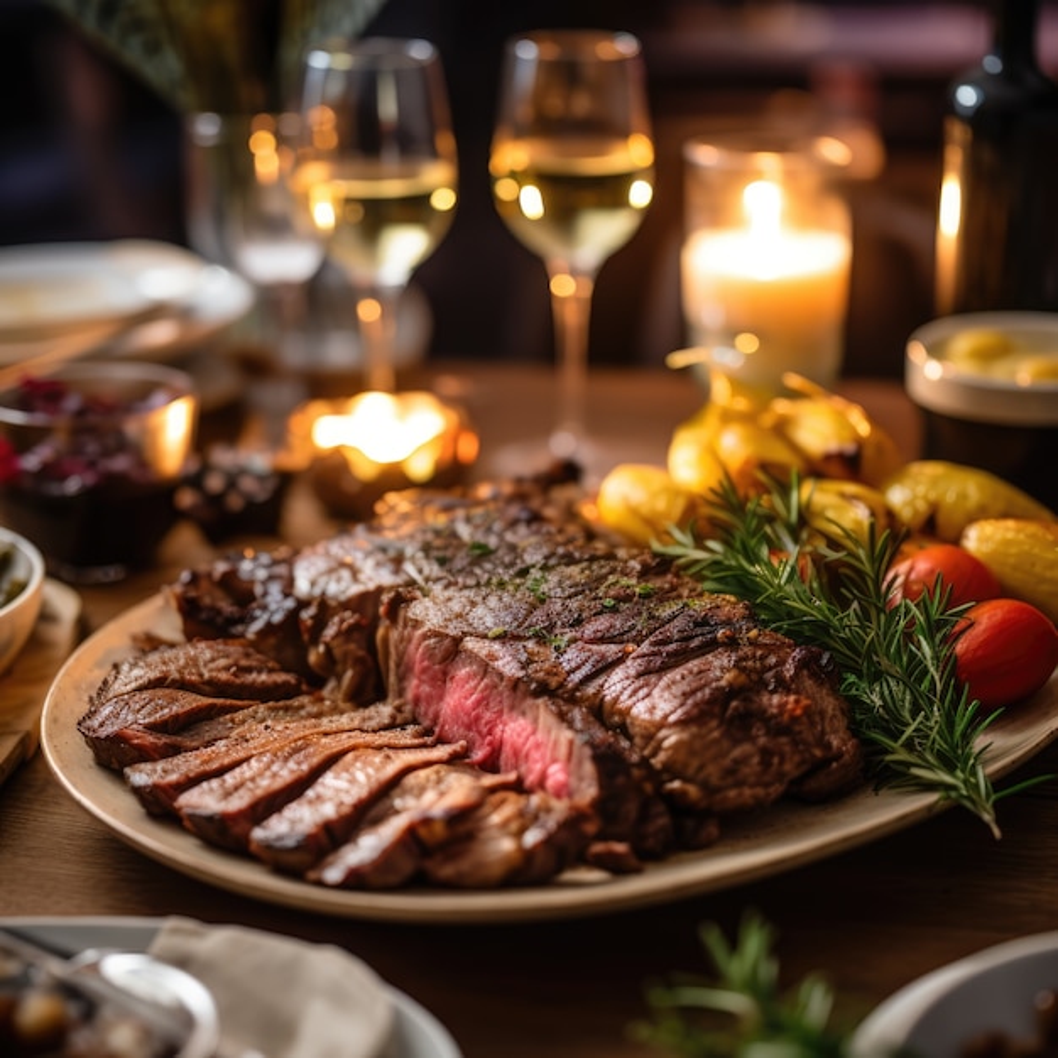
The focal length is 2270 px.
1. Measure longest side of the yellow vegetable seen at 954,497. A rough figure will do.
7 cm.
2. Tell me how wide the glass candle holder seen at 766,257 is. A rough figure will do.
9 cm.
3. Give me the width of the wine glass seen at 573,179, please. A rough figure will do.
8 cm.
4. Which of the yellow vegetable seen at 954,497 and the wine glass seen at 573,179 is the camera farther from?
The wine glass.
